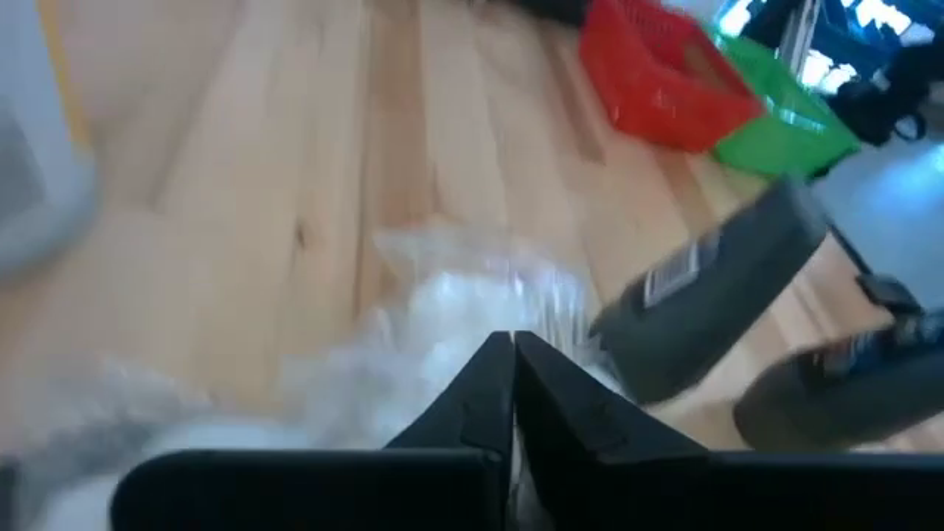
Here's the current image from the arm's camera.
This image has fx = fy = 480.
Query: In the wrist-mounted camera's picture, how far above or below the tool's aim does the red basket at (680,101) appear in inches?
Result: 2.1 inches up
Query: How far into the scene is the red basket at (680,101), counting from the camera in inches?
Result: 13.6 inches
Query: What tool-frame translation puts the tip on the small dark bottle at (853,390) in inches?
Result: 5.3 inches right, 2.0 inches down and 2.3 inches forward
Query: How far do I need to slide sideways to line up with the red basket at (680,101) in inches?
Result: 5.5 inches right
